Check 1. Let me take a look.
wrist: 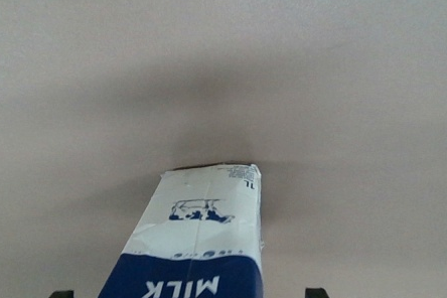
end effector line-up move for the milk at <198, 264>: right by 4 millimetres; up by 12 millimetres
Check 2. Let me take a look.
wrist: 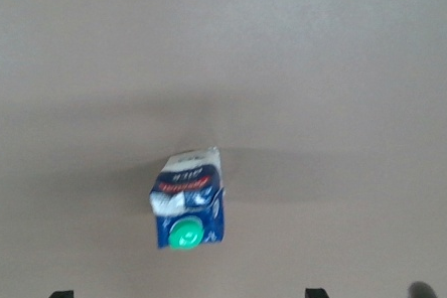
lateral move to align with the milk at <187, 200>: left by 16 millimetres
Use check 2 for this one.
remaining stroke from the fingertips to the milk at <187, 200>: 232 millimetres
